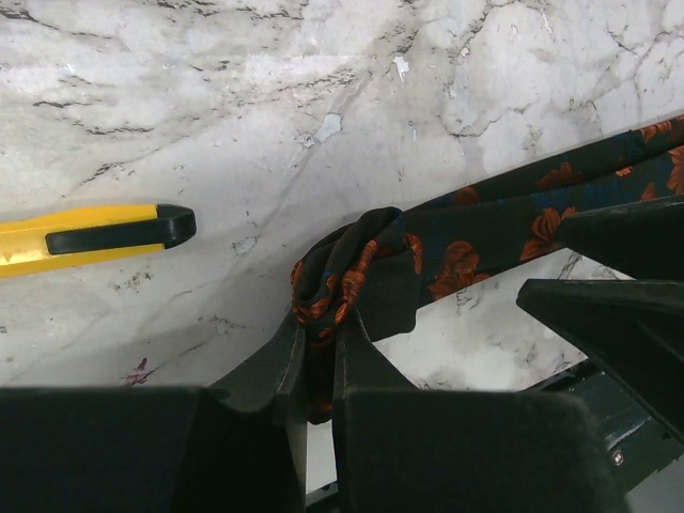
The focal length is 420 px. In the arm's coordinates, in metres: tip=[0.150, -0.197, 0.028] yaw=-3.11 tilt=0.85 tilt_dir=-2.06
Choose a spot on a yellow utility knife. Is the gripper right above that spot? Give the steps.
Yellow utility knife: pixel (93, 234)
Going straight down, the gripper lands at: (305, 303)
Gap right in the picture ~ -0.070 m
Gap up in the picture ~ 0.032 m
Picture right, in the arm's axes = (cos(yaw), sin(yaw)) = (cos(-3.11), sin(-3.11)) = (-1.000, -0.032)
Picture up, in the arm's axes = (-sin(yaw), cos(yaw)) = (0.032, -1.000)
Move = gap right * picture right + gap up * picture up = -0.070 * (-1.000, -0.032) + 0.032 * (0.032, -1.000) = (0.071, -0.030) m
Target = tip + move = (0.150, -0.197) + (0.071, -0.030) = (0.221, -0.227) m
Distance to move = sqrt(0.071**2 + (-0.030)**2) = 0.077 m
Lined up (within 0.02 m)? 0.077 >= 0.02, so no
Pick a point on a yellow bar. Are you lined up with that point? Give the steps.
Yellow bar: pixel (25, 255)
Going straight down, the gripper lands at: (305, 303)
Gap right in the picture ~ -0.086 m
Gap up in the picture ~ 0.027 m
Picture right, in the arm's axes = (cos(yaw), sin(yaw)) = (cos(-3.11), sin(-3.11)) = (-1.000, -0.032)
Picture up, in the arm's axes = (-sin(yaw), cos(yaw)) = (0.032, -1.000)
Move = gap right * picture right + gap up * picture up = -0.086 * (-1.000, -0.032) + 0.027 * (0.032, -1.000) = (0.087, -0.024) m
Target = tip + move = (0.150, -0.197) + (0.087, -0.024) = (0.237, -0.221) m
Distance to move = sqrt(0.087**2 + (-0.024)**2) = 0.090 m
Lined up (within 0.02 m)? 0.090 >= 0.02, so no
